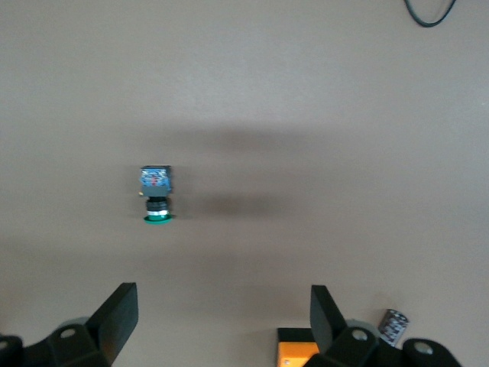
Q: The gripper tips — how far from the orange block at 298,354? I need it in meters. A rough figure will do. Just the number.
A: 0.35
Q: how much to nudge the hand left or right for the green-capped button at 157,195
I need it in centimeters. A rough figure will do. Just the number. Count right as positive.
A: -11
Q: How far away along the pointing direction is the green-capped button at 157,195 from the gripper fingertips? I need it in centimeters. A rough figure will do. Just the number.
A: 24
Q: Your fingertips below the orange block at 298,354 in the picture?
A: no
